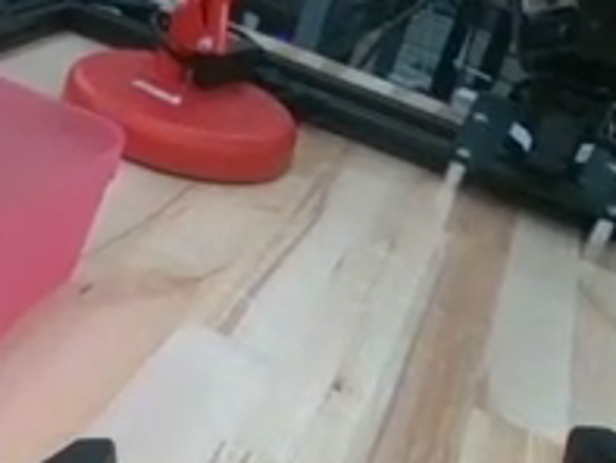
> Estimate the camera's range to pixel <126, 267>. (in millimetres)
480 mm
> Estimate how far pixel <126, 267> lies from pixel <176, 101> in the physical scene. (in millimetres)
175 mm
> Need the camera-distance difference: pixel <176, 101> minus pixel <401, 342>. (in millimetres)
129 mm
> the depth at pixel <311, 361> (millimetres)?
455 mm
> How much distance separates the camera from pixel <167, 86> (millimetres)?
649 mm
> which one closer to camera, pixel <207, 154> or pixel <79, 283>?
pixel <79, 283>
